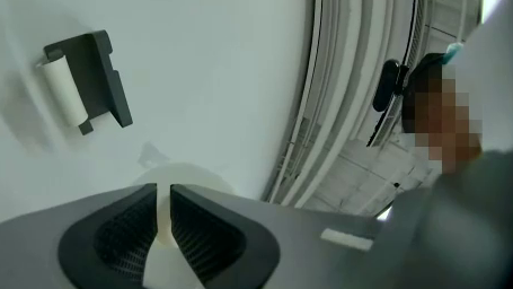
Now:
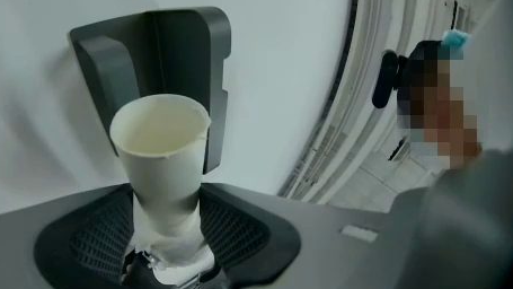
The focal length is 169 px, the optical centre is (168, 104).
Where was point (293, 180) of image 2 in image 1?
[277, 174]
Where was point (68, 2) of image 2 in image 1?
[36, 34]
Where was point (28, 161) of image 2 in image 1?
[16, 117]
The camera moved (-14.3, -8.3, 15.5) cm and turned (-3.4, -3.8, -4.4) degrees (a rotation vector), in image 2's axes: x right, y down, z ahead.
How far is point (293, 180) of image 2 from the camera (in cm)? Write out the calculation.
In image 1: (277, 174)
Lens distortion: too large to triangulate
Depth: about 184.5 cm
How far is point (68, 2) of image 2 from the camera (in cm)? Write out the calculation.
In image 1: (36, 34)
Lens distortion: too large to triangulate
Depth: about 13.0 cm
